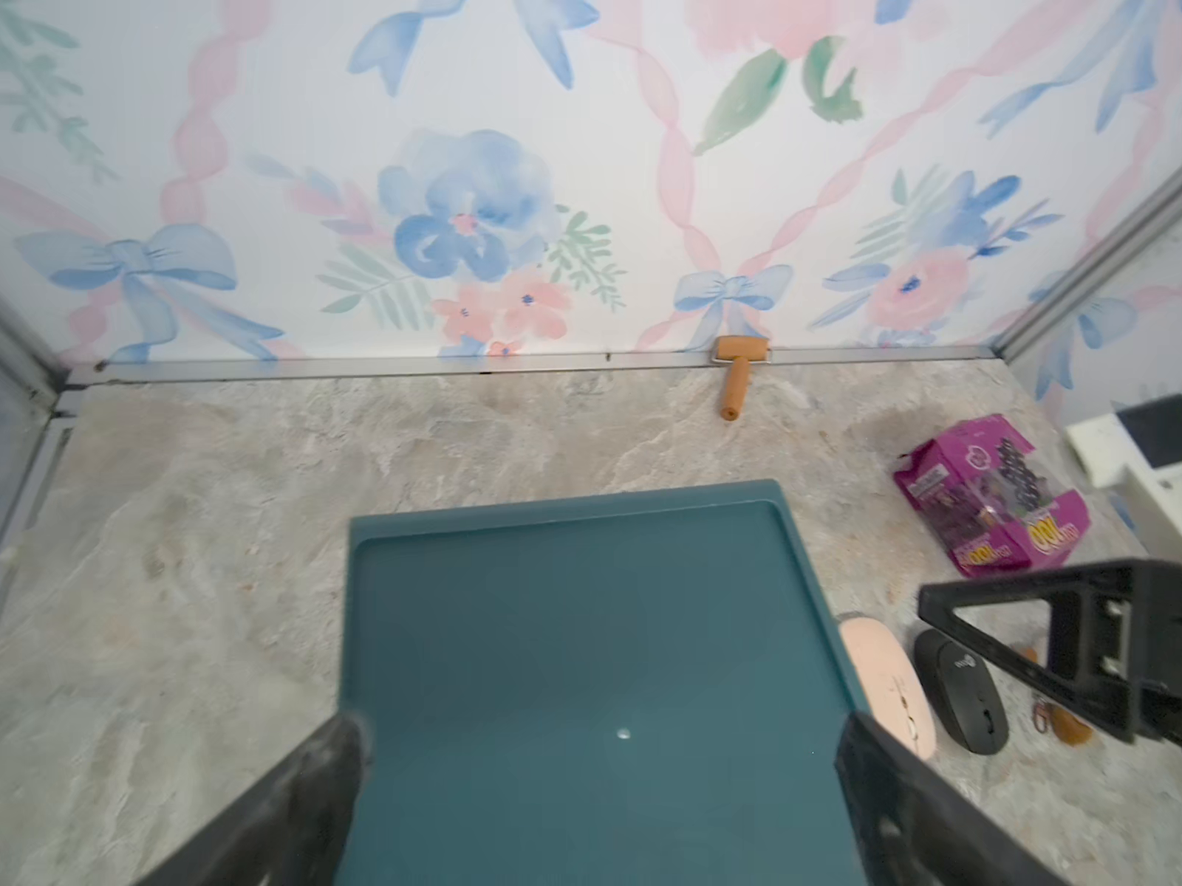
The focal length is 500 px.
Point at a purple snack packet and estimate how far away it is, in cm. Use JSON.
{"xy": [1009, 521], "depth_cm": 48.3}
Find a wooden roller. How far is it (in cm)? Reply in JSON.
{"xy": [739, 348], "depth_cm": 60.7}
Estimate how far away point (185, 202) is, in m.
0.38
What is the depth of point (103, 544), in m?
0.38
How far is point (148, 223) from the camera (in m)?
0.39
